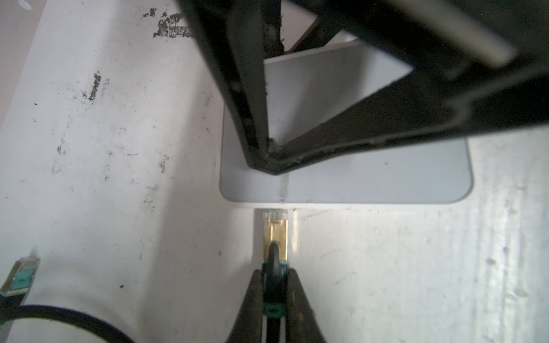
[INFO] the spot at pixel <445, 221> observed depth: 0.08 m.
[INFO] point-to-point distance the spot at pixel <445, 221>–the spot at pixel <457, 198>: 0.01 m.
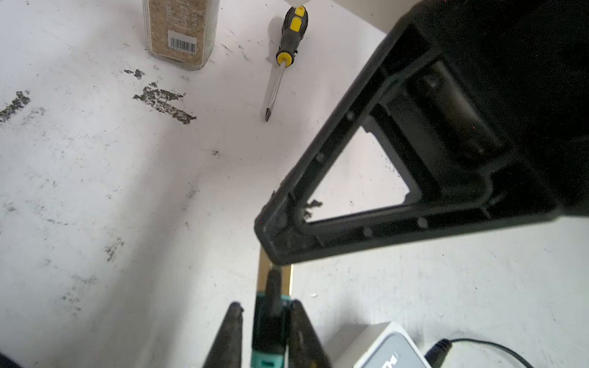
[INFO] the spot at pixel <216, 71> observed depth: 0.23 m.
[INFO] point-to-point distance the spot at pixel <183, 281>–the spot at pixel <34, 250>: 0.08 m.
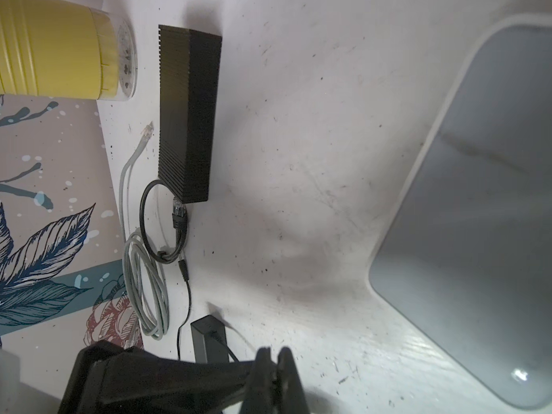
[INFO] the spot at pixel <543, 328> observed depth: 0.08 m.
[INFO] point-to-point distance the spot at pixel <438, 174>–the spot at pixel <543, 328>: 0.05 m.
